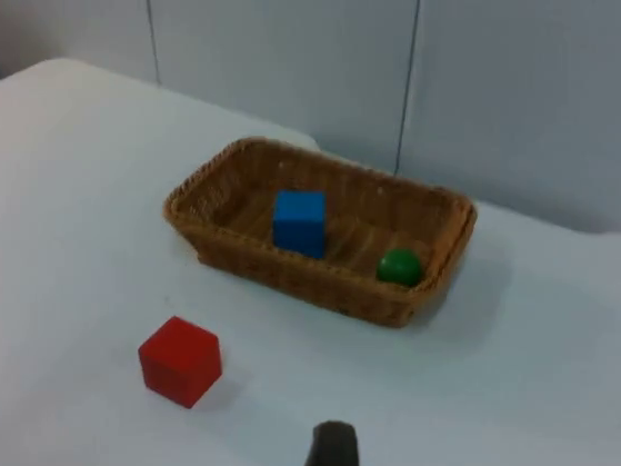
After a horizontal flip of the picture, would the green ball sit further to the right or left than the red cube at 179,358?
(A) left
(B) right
(A) left
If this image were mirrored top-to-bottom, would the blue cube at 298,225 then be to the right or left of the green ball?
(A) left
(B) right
(A) left
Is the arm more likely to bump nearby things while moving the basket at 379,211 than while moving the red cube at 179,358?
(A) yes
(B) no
(A) yes
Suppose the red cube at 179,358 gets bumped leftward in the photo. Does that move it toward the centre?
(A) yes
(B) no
(B) no
